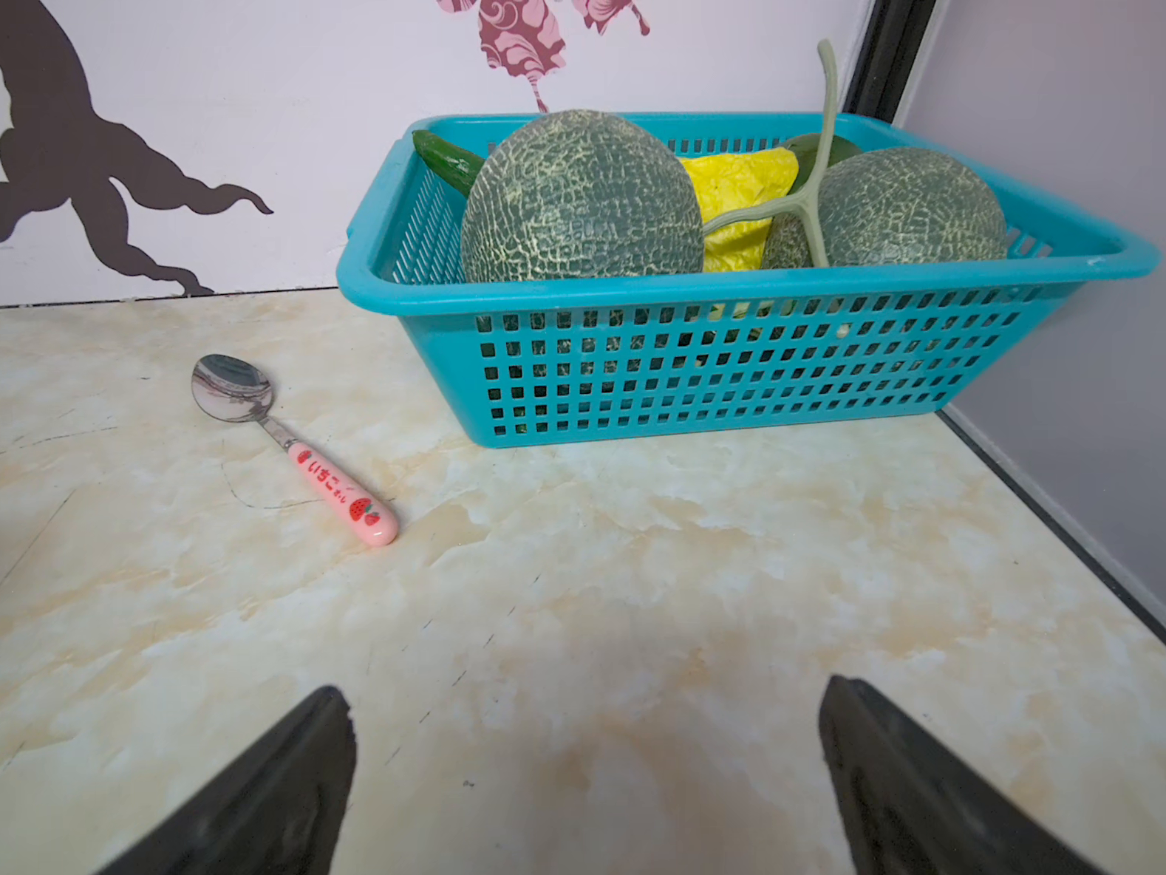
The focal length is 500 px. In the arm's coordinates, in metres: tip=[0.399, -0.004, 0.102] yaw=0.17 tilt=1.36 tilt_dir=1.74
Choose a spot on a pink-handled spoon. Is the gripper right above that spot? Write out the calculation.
Pink-handled spoon: pixel (230, 383)
Where the gripper would land: (590, 850)
Error right in the picture ≈ -0.216 m
Error up in the picture ≈ 0.199 m
Picture right, in the arm's axes = (cos(yaw), sin(yaw)) = (cos(0.17), sin(0.17)) = (0.986, 0.169)
Picture up, in the arm's axes = (-sin(yaw), cos(yaw)) = (-0.169, 0.986)
Move = error right · picture right + error up · picture up = -0.216 · (0.986, 0.169) + 0.199 · (-0.169, 0.986) = (-0.247, 0.160) m
New position = tip + move = (0.399, -0.004) + (-0.247, 0.160) = (0.152, 0.156) m
Length of the move = √((-0.247)² + 0.160²) = 0.294 m
Lined up (within 0.02 m)? 0.294 ≥ 0.02, so no
